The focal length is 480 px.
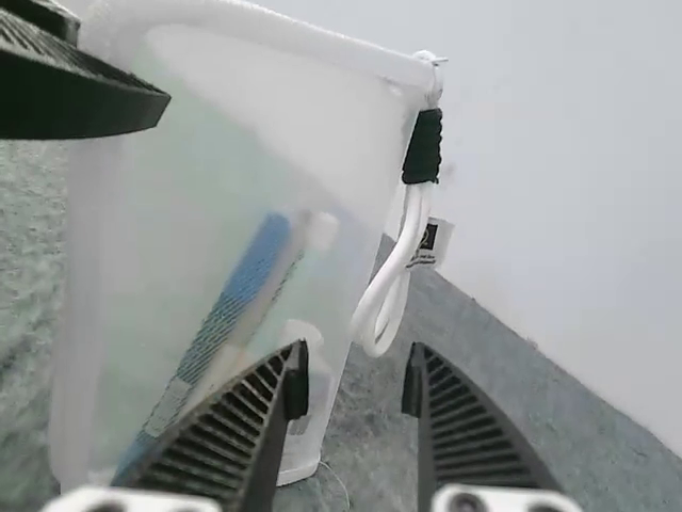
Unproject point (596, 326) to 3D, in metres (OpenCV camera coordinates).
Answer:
(0.208, 0.059, 0.409)

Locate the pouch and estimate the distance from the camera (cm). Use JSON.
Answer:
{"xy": [213, 212], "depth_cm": 18.0}

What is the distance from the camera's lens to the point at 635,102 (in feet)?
1.164

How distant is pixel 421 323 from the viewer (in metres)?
0.397

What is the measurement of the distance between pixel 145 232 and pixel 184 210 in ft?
0.052

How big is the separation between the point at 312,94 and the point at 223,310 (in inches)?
3.41

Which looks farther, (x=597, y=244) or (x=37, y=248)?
(x=597, y=244)

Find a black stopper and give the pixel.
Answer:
(422, 147)

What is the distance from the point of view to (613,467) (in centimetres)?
36.2

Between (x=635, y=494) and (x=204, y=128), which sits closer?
(x=204, y=128)

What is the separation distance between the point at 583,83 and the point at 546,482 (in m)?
0.364

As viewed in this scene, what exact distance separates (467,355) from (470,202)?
0.461ft

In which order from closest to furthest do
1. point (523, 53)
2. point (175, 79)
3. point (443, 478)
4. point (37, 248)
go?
point (443, 478) < point (175, 79) < point (37, 248) < point (523, 53)

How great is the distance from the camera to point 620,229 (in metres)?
0.380

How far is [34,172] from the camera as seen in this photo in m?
0.349

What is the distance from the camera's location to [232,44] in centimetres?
14.8

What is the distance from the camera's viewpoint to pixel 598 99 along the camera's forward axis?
0.366 metres

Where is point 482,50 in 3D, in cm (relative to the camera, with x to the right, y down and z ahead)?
(10.9, -17.2, 40.2)

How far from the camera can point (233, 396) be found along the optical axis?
0.340 feet

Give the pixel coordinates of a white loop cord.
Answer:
[390, 276]
